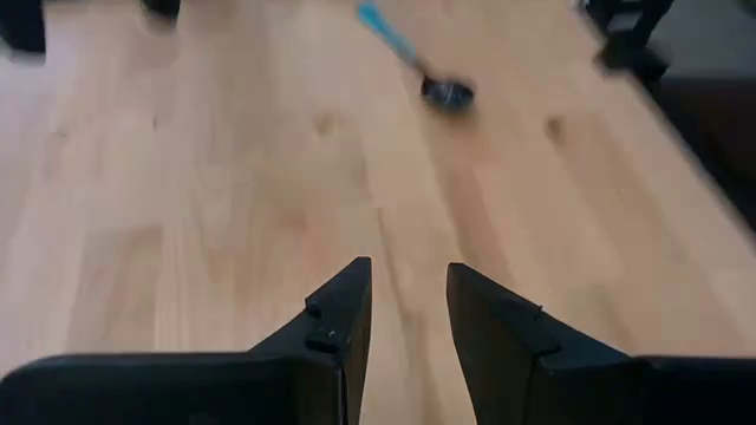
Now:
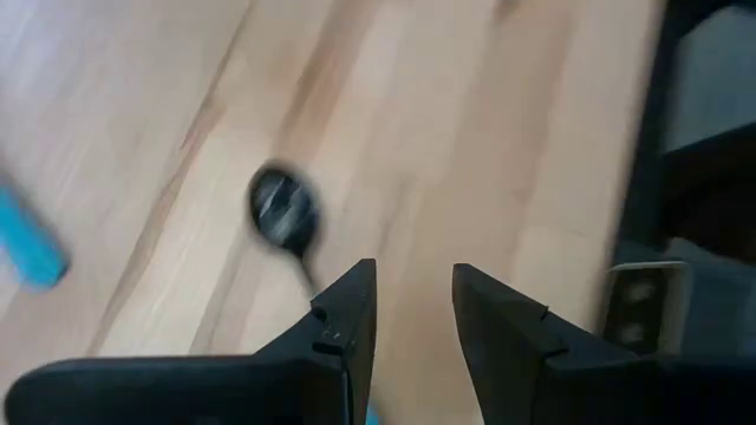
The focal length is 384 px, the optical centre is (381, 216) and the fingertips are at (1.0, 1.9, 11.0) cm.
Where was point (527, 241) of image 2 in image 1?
[718, 286]
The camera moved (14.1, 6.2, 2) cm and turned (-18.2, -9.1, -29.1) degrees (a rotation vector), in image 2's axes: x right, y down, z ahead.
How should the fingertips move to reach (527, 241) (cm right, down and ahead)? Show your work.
Match in image 1: (718, 286)
Lens distortion: small
Without the rotation = (718, 286) rotated by (18.2, 9.1, 29.1) degrees = (750, 352)
Parallax in x = 750 - 527 = 223 px
Pixels from centre = 750 - 381 = 369 px
Depth = (focal length × move right - pixels from centre × move ahead) / parallax = (384 × 14.1 - 369 × 2) / 223 = (5414.4 - 738) / 223 = 4676.4 / 223 = 21.0 cm
Right of the camera = (x - centre x) × depth / focal length = (527 - 381) × 21.0 / 384 = 8.0 cm
Down from the camera = (y - centre y) × depth / focal length = (241 - 216) × 21.0 / 384 = 1.4 cm
Offset = (right, down, depth) - fingertips = (8.0, 1.4, 21.0) - (1.0, 1.9, 11.0) = (7.0, -0.5, 10.0) cm
Between the fingers? no
